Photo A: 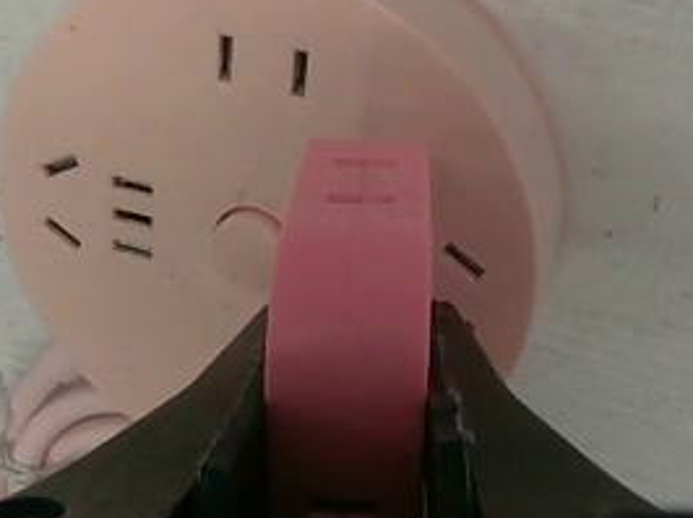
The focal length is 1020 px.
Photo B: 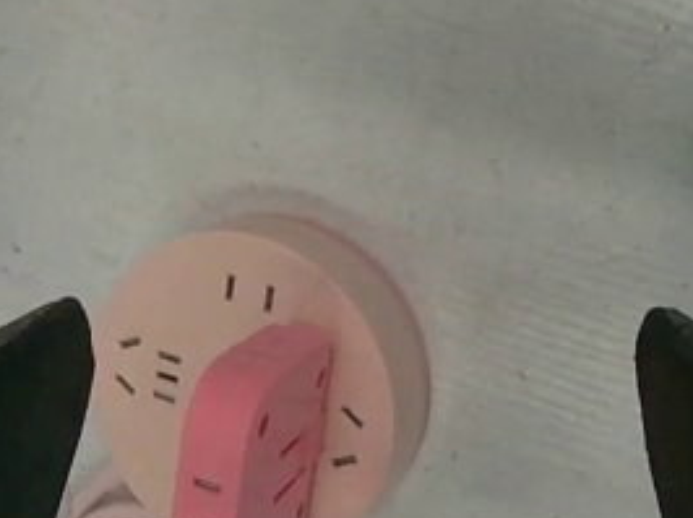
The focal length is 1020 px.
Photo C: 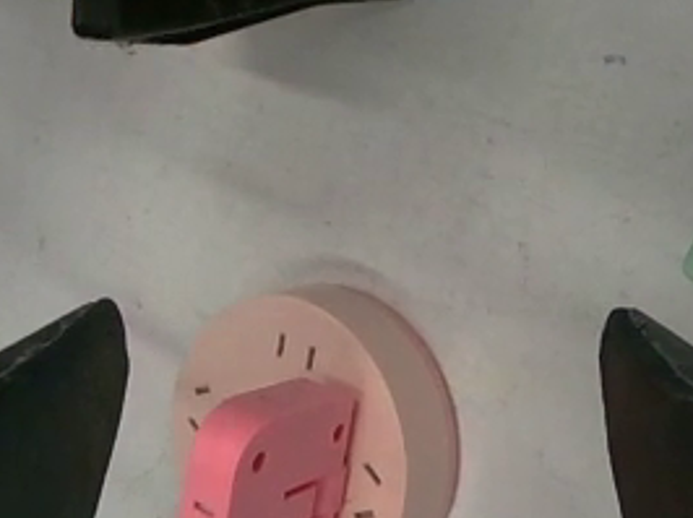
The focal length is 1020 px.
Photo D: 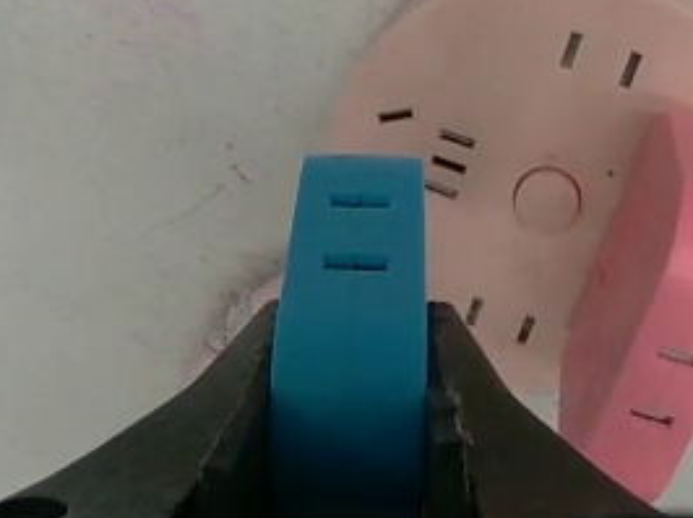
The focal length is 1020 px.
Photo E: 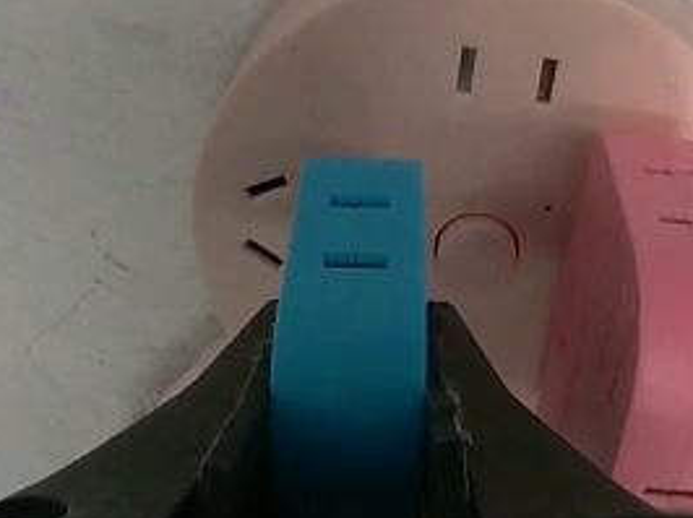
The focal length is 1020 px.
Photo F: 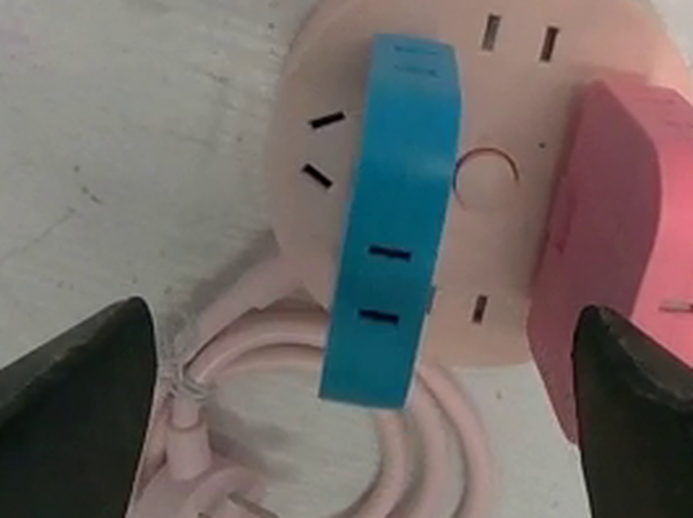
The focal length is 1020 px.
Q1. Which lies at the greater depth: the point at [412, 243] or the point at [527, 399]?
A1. The point at [527, 399]

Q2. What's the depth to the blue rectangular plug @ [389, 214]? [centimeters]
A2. 17.0 cm

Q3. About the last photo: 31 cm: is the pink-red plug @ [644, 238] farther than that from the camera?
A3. No

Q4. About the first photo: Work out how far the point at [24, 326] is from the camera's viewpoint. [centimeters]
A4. 24.4 cm

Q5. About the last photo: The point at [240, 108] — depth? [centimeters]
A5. 25.5 cm

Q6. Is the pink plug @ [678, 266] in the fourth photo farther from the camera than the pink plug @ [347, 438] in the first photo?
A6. Yes

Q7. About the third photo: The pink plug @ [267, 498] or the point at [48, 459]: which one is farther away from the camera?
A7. The pink plug @ [267, 498]

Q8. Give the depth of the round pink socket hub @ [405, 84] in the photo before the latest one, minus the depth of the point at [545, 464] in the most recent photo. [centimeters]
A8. -14.0 cm

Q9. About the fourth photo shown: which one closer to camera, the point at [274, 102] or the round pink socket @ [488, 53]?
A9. The round pink socket @ [488, 53]

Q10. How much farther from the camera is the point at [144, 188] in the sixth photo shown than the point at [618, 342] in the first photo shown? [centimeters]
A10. 6.8 cm

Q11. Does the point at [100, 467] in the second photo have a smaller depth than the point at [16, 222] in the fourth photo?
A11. No

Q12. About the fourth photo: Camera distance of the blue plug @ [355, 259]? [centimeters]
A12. 12.3 cm

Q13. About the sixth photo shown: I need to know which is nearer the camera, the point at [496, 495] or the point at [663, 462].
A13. The point at [663, 462]

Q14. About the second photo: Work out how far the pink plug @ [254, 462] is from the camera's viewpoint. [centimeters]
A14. 24.2 cm

